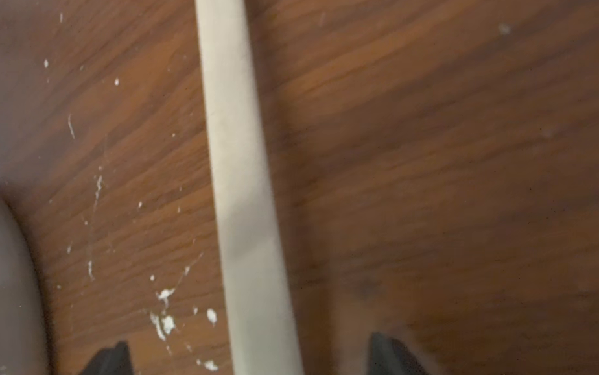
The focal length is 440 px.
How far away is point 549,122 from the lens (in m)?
0.097

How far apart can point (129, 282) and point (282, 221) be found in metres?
0.083

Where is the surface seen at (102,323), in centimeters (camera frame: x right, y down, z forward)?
(-8.7, 5.5, 18.9)

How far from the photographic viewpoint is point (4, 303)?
19.7 cm

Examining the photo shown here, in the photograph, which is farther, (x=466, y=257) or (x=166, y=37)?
(x=166, y=37)

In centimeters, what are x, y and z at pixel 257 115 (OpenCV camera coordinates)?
(-1.2, -2.0, 12.3)

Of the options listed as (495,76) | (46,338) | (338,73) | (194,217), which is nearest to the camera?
(495,76)

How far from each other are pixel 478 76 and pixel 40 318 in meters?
0.222

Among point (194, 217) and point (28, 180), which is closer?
point (194, 217)

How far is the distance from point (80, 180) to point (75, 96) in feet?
0.133

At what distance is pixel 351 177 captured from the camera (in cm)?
12.1

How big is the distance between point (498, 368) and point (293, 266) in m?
0.052

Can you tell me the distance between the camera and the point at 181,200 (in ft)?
0.522

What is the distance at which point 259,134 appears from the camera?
0.122 meters

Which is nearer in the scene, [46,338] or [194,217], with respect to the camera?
[194,217]

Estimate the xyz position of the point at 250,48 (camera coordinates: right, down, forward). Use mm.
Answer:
(-15, -39, 128)

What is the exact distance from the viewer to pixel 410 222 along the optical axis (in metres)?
0.113

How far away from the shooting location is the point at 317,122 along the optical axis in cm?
12.6

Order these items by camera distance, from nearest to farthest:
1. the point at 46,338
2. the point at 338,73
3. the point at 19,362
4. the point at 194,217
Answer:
the point at 338,73 < the point at 194,217 < the point at 19,362 < the point at 46,338

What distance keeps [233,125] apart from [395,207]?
1.83 inches

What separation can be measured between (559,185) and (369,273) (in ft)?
0.150

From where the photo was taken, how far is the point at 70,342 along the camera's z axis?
204 millimetres

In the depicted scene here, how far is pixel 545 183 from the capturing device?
9.8 centimetres
